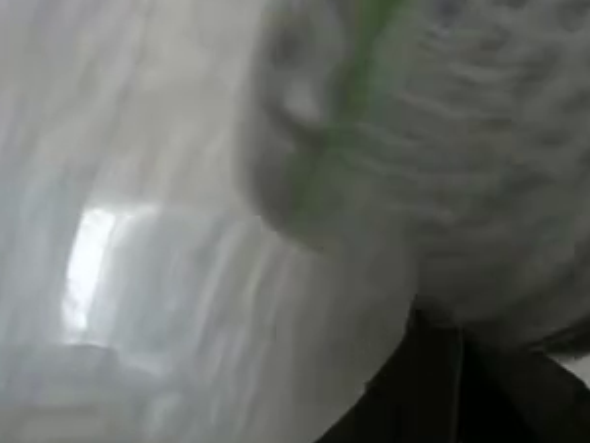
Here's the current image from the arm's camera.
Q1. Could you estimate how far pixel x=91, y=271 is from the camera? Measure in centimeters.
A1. Approximately 10 cm.

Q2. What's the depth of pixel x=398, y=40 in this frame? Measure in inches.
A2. Roughly 4 in.

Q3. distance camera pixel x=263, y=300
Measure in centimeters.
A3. The camera is 10 cm from pixel x=263, y=300.

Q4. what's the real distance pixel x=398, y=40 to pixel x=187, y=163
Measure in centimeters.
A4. roughly 4 cm

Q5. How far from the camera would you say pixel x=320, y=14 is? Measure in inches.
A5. Pixel x=320, y=14 sits about 4 in away.

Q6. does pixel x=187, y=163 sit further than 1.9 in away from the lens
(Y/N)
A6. Y

